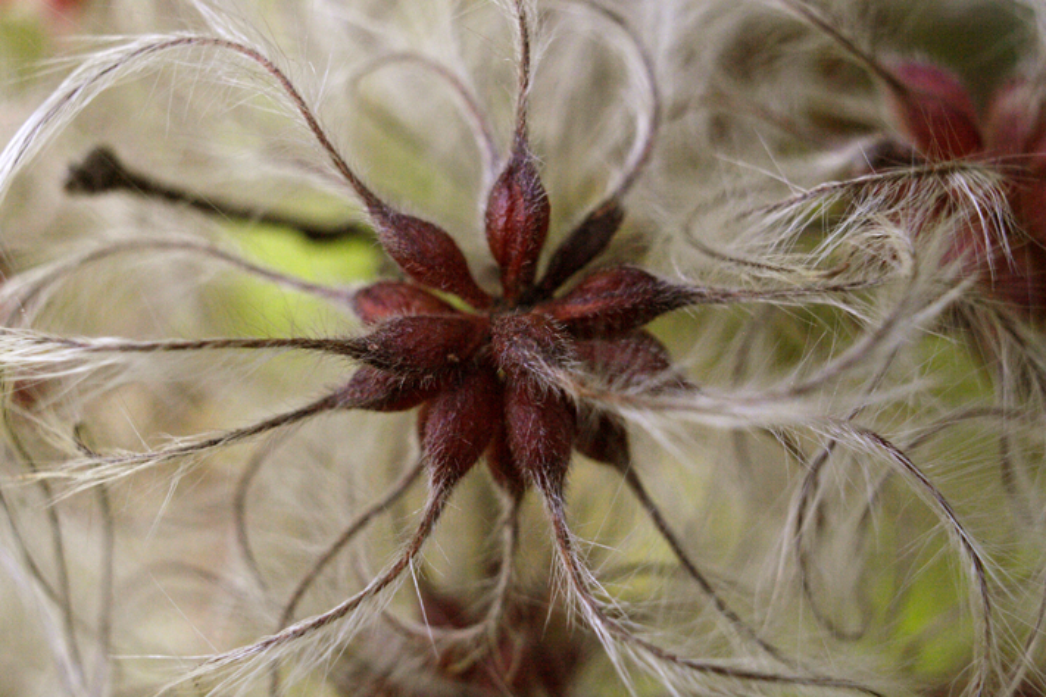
What distance separates the slender stem at (147, 187) from the camera, in cm? Answer: 4.2
